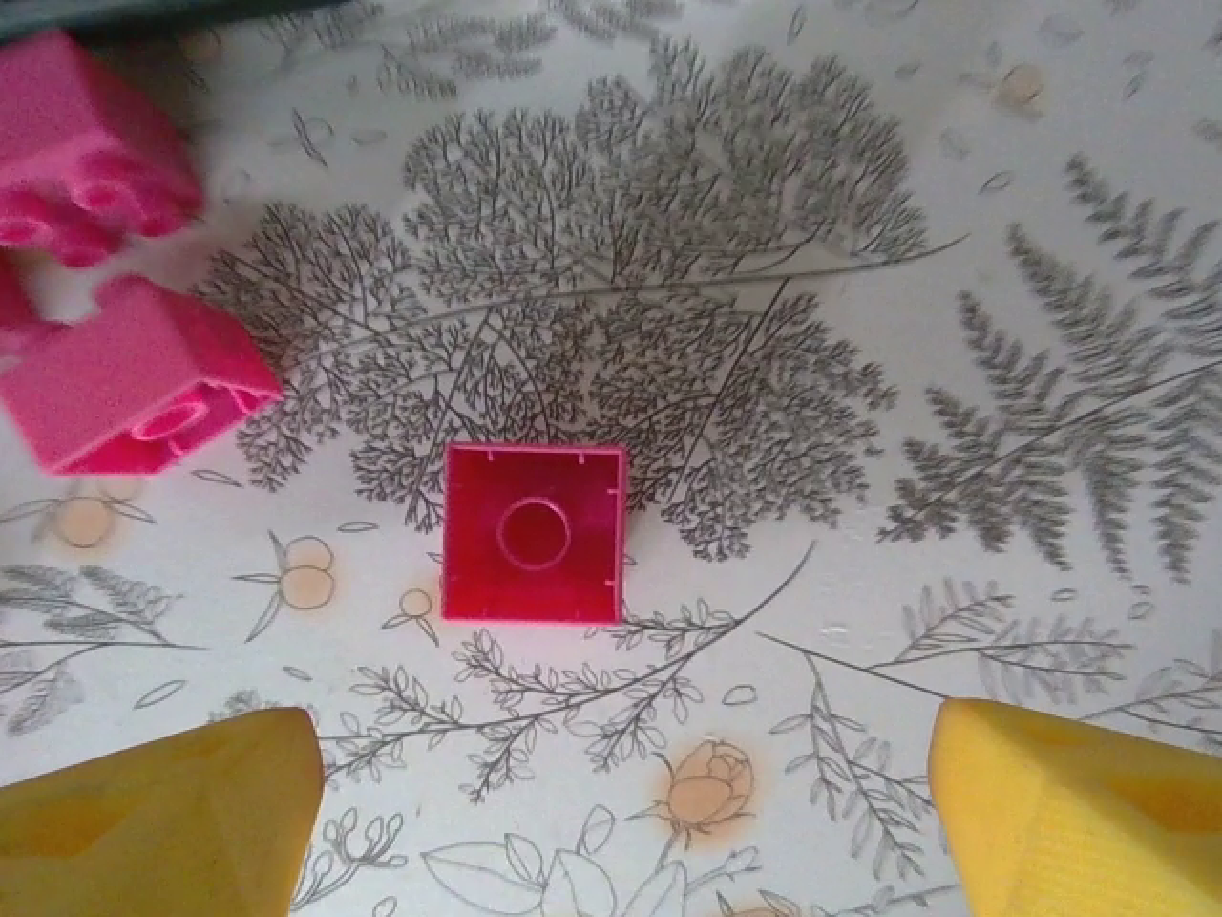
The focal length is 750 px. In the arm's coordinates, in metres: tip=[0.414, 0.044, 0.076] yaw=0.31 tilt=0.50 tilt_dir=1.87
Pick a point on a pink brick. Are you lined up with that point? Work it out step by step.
Pink brick: pixel (537, 533)
Spot straight below the gripper: (620, 648)
Gap right in the picture ≈ -0.014 m
Gap up in the picture ≈ 0.025 m
Picture right, in the arm's axes = (cos(yaw), sin(yaw)) = (cos(0.31), sin(0.31)) = (0.952, 0.305)
Picture up, in the arm's axes = (-sin(yaw), cos(yaw)) = (-0.305, 0.952)
Move = gap right × picture right + gap up × picture up = -0.014 × (0.952, 0.305) + 0.025 × (-0.305, 0.952) = (-0.021, 0.020) m
Goal = tip + move = (0.414, 0.044) + (-0.021, 0.020) = (0.393, 0.064) m
Length of the move = √((-0.021)² + 0.020²) = 0.029 m
Lined up (within 0.02 m)? 0.029 ≥ 0.02, so no
